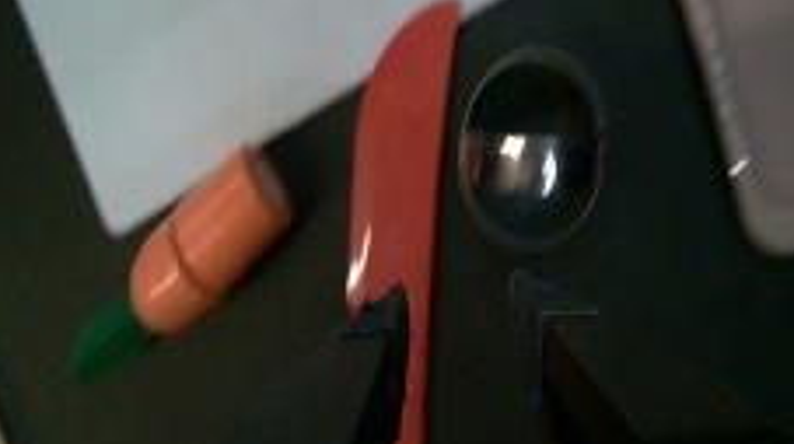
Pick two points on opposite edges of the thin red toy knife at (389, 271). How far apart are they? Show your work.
True size ~ 3.8 cm
Edge pixels: (349, 269), (433, 275)
Size in pixels = sqrt((433 - 349)**2 + (275 - 269)**2) = 84 px
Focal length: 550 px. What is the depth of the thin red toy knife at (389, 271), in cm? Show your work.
Depth = focal length * true size / size in pixels = 550 * 3.8 / 84 = 24.9 cm
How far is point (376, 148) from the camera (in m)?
0.237
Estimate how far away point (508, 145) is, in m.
0.206
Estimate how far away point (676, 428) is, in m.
0.077
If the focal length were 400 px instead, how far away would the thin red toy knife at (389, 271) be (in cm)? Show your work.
Depth = focal length * true size / size in pixels = 400 * 3.8 / 84 = 18.1 cm
